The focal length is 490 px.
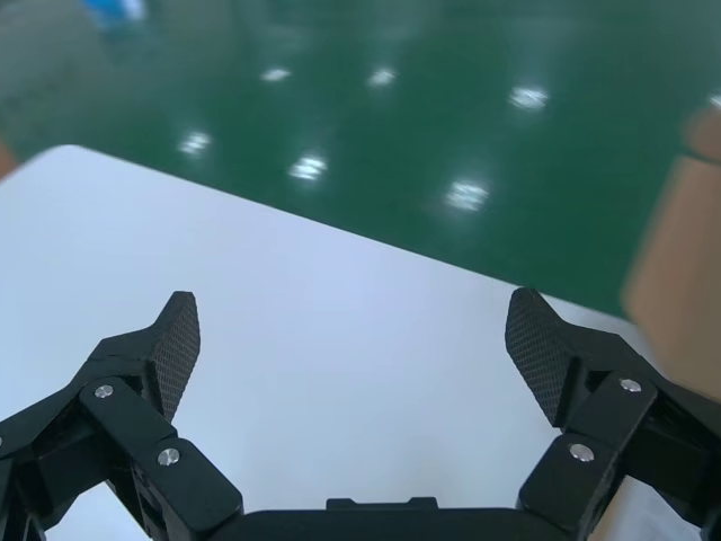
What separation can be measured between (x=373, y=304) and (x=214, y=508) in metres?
0.396

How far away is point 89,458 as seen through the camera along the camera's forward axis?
0.302 ft

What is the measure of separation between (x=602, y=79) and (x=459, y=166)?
0.703 meters

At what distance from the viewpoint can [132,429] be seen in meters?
0.084

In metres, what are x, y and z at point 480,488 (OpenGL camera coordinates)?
(0.085, -0.156, -0.355)

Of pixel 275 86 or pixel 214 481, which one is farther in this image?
pixel 275 86

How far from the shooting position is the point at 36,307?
537mm

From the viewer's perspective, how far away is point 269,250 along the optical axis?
536 millimetres

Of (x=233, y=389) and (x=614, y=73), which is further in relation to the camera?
(x=614, y=73)

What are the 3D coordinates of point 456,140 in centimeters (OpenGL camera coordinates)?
(36.3, 49.7, -191.3)

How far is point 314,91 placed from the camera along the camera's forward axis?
90.43 inches

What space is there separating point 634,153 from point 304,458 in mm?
1716

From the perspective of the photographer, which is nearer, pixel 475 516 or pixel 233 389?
pixel 475 516

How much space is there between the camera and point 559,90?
1984mm

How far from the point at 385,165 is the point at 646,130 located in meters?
0.903

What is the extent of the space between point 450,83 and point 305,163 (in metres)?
0.730

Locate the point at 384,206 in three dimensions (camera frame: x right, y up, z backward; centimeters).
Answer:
(8.1, 22.6, -176.3)

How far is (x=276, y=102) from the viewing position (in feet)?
7.513

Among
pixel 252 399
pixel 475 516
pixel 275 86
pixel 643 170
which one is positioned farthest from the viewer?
pixel 275 86

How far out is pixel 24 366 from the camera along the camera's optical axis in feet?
1.593

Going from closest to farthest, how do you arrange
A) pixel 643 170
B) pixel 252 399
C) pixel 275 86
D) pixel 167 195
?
pixel 252 399 → pixel 167 195 → pixel 643 170 → pixel 275 86

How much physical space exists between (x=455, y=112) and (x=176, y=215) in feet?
5.394

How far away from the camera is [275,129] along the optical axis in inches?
84.63
